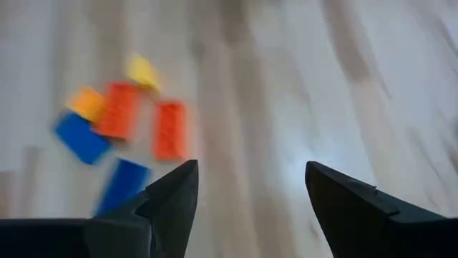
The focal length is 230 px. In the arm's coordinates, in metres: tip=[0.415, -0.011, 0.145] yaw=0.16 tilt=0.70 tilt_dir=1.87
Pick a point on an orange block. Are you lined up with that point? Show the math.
Orange block: pixel (115, 124)
Spot straight below the gripper: (258, 193)
Error right in the picture: about -0.157 m
Error up in the picture: about 0.075 m
Picture right, in the arm's axes = (cos(yaw), sin(yaw)) = (cos(0.16), sin(0.16)) = (0.987, 0.159)
Picture up, in the arm's axes = (-sin(yaw), cos(yaw)) = (-0.159, 0.987)
Move = error right * picture right + error up * picture up = -0.157 * (0.987, 0.159) + 0.075 * (-0.159, 0.987) = (-0.167, 0.049) m
Target = tip + move = (0.415, -0.011) + (-0.167, 0.049) = (0.248, 0.038) m
Distance to move = sqrt((-0.167)^2 + 0.049^2) = 0.174 m
Lined up (within 0.02 m)? 0.174 >= 0.02, so no
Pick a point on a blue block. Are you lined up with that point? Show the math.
Blue block: pixel (86, 143)
Spot straight below the gripper: (258, 193)
Error right in the picture: about -0.190 m
Error up in the picture: about 0.054 m
Picture right, in the arm's axes = (cos(yaw), sin(yaw)) = (cos(0.16), sin(0.16)) = (0.987, 0.159)
Picture up, in the arm's axes = (-sin(yaw), cos(yaw)) = (-0.159, 0.987)
Move = error right * picture right + error up * picture up = -0.190 * (0.987, 0.159) + 0.054 * (-0.159, 0.987) = (-0.196, 0.023) m
Target = tip + move = (0.415, -0.011) + (-0.196, 0.023) = (0.219, 0.012) m
Distance to move = sqrt((-0.196)^2 + 0.023^2) = 0.197 m
Lined up (within 0.02 m)? 0.197 >= 0.02, so no
